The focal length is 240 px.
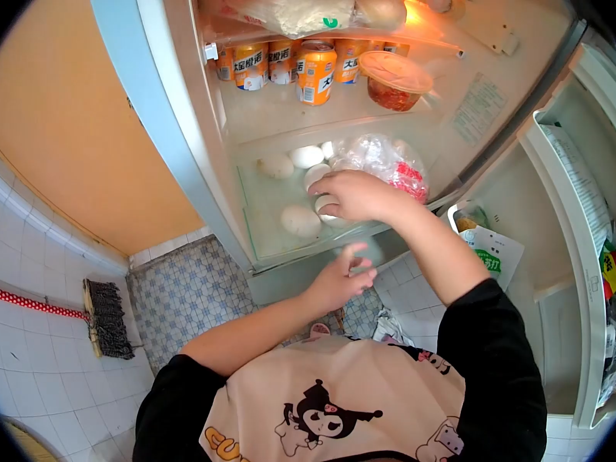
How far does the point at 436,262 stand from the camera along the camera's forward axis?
0.274 m

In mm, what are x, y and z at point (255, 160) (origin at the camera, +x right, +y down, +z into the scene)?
(-114, -153, 493)

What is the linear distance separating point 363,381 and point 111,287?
144.8 cm

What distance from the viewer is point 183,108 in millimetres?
123

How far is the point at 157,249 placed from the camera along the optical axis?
4.452 feet

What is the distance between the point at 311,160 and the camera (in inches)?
19.92

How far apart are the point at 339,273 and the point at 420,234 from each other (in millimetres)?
125

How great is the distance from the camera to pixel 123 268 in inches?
48.71

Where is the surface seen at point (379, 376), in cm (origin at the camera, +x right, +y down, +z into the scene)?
(8.3, 16.9, 23.0)

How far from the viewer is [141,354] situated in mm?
1054

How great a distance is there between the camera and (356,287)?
33.2 cm

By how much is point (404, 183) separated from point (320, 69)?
28.1 cm

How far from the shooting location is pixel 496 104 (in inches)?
11.21

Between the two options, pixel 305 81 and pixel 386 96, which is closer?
pixel 305 81

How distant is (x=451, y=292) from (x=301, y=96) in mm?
390

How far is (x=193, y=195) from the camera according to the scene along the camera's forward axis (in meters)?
0.201

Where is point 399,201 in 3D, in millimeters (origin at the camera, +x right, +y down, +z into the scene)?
(116, -38, 287)

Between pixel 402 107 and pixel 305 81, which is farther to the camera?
pixel 402 107

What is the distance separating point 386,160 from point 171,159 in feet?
1.413

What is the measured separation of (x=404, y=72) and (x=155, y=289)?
1695 millimetres
